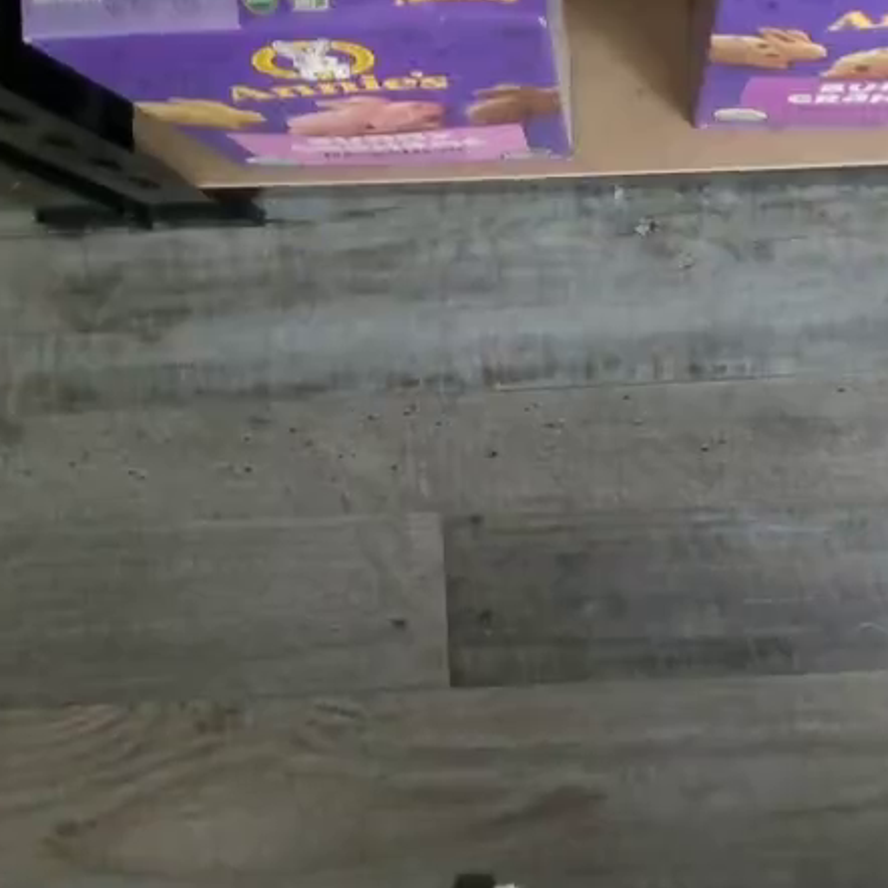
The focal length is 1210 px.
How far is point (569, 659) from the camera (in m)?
0.581
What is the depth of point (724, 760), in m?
0.578
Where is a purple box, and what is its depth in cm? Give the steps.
Position in the image: (294, 45)
Endpoints: (37, 45), (563, 45)
Apparent size = 563 - 37 = 526 px
Actual size ≈ 14.0 cm
Depth = focal length × actual size / apparent size = 1210 × 14.0 / 526 = 32.2 cm
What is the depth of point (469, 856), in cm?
58.3
